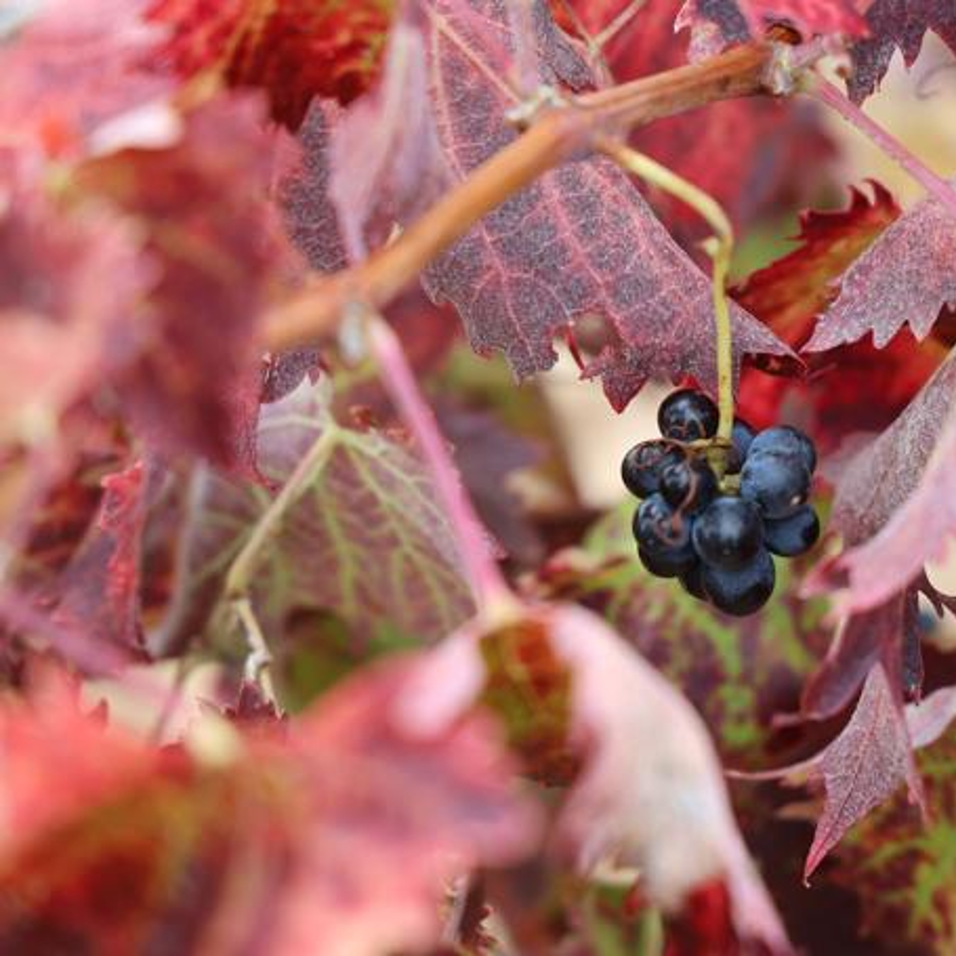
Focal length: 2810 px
spatial distance the green stem at <721, 274> to the grape stem at <524, 167>: 66 millimetres
the red grape leaf at <196, 280> z-depth: 480 millimetres
depth reading for the bunch of berries: 627 millimetres
the bunch of berries at <719, 503>–the red grape leaf at <196, 280> distance: 177 millimetres
estimated depth of the green stem at <721, 274>: 611 millimetres
the grape stem at <524, 167> distance to camera: 562 millimetres
